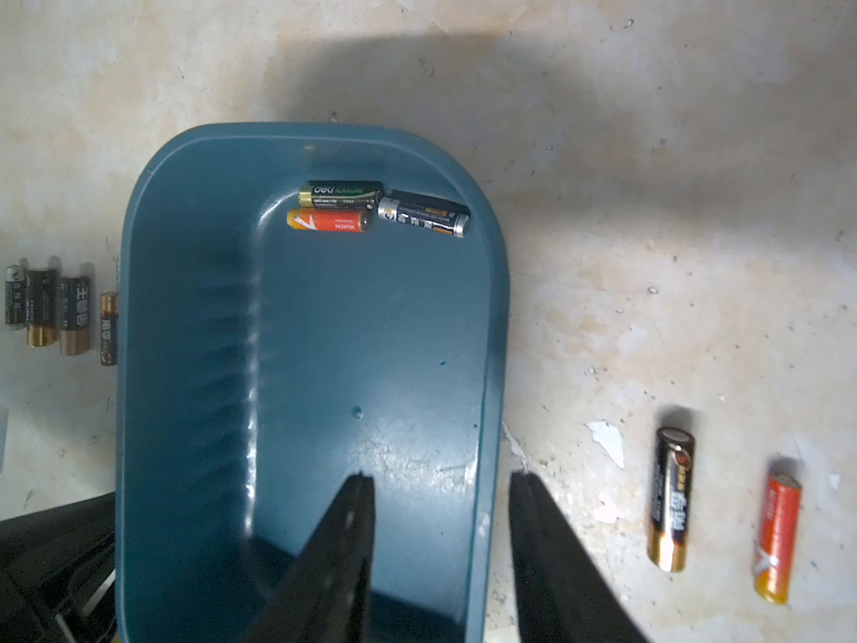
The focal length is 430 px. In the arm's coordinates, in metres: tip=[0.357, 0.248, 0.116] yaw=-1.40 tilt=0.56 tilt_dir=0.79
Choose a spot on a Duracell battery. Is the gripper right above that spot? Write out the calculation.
Duracell battery: at (74, 287)
Where the gripper would land: (484, 429)
Offset right in the image ≈ -0.279 m
Offset up in the image ≈ 0.028 m
Image right, in the arm's axes = (cos(yaw), sin(yaw)) = (cos(-1.40), sin(-1.40)) = (0.170, -0.985)
Image up, in the arm's axes = (-sin(yaw), cos(yaw)) = (0.985, 0.170)
Move = offset right · image right + offset up · image up = -0.279 · (0.170, -0.985) + 0.028 · (0.985, 0.170) = (-0.020, 0.280) m
Goal = tip + move = (0.357, 0.248) + (-0.020, 0.280) = (0.337, 0.528) m
Length of the move = √((-0.020)² + 0.280²) = 0.281 m
Lined up (within 0.02 m)? 0.281 ≥ 0.02, so no
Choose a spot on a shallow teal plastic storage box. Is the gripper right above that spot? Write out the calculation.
Shallow teal plastic storage box: at (315, 353)
Where the gripper would land: (484, 429)
Offset right in the image ≈ -0.101 m
Offset up in the image ≈ 0.002 m
Image right, in the arm's axes = (cos(yaw), sin(yaw)) = (cos(-1.40), sin(-1.40)) = (0.170, -0.985)
Image up, in the arm's axes = (-sin(yaw), cos(yaw)) = (0.985, 0.170)
Move = offset right · image right + offset up · image up = -0.101 · (0.170, -0.985) + 0.002 · (0.985, 0.170) = (-0.015, 0.100) m
Goal = tip + move = (0.357, 0.248) + (-0.015, 0.100) = (0.342, 0.348) m
Length of the move = √((-0.015)² + 0.100²) = 0.101 m
Lined up (within 0.02 m)? 0.101 ≥ 0.02, so no
